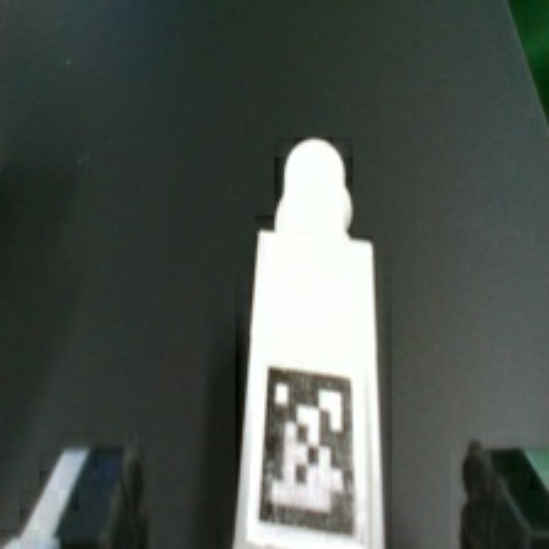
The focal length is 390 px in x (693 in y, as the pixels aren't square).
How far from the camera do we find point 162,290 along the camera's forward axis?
13.2 cm

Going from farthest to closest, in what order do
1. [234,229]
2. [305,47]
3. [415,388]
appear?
[305,47] > [234,229] > [415,388]

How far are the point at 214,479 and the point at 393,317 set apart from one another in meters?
0.064

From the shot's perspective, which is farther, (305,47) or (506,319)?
(305,47)

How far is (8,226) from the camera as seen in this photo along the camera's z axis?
0.465 feet

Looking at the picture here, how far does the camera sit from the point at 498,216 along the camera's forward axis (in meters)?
0.141

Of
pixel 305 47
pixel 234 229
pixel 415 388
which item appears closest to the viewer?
pixel 415 388

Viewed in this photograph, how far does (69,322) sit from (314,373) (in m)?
0.087

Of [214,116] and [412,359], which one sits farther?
[214,116]

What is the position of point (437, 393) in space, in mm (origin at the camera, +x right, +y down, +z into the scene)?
(49, 21, 119)

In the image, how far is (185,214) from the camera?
0.143 m

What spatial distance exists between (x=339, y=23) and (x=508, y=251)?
3.54 inches

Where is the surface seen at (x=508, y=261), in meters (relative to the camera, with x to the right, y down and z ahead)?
(0.080, -0.002, 0.135)

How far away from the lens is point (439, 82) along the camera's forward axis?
16.5cm

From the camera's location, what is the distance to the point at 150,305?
0.428ft

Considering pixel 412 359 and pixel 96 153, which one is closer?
pixel 412 359

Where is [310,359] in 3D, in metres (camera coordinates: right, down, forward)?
(0.007, 0.012, 0.089)

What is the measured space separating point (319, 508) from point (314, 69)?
11.8 centimetres

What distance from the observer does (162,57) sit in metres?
0.171

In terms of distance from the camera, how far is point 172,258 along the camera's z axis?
0.448 ft

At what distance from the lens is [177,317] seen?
129mm

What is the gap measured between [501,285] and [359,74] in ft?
0.241

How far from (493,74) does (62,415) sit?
0.180 metres
